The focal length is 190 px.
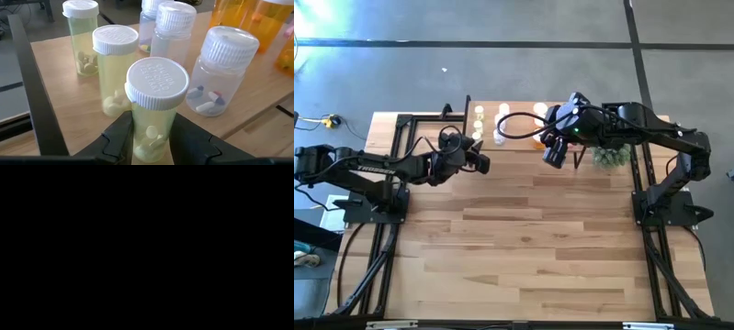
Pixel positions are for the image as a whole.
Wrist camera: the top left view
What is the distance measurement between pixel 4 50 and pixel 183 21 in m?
2.443

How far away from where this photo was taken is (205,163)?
0.202 ft

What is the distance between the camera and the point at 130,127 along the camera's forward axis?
3.27 inches

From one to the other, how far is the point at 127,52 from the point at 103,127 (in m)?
0.058

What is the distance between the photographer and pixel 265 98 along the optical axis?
0.171 metres

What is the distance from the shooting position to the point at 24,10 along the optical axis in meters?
2.481

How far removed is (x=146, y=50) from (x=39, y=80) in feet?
0.401

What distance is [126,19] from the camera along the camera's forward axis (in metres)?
2.789

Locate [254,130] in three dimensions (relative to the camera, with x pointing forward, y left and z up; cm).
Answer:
(33.1, -19.0, -8.4)

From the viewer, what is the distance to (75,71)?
0.576 feet

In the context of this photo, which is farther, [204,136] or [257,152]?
[257,152]

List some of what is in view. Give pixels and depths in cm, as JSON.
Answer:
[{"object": "yellow-green bottle", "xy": [153, 112], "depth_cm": 7.5}]

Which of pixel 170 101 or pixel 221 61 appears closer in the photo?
pixel 170 101

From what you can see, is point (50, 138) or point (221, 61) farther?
point (221, 61)

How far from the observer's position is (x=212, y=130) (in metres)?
0.136

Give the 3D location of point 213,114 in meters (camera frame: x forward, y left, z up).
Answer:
(0.144, -0.051, -0.025)

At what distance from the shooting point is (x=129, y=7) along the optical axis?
10.504 feet

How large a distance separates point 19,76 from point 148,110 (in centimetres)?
199.7
